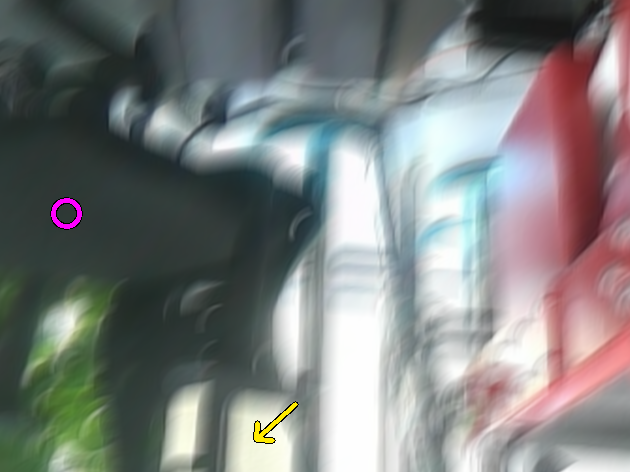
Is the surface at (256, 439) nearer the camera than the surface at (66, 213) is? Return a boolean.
False

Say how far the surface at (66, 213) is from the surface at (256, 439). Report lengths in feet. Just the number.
1.9

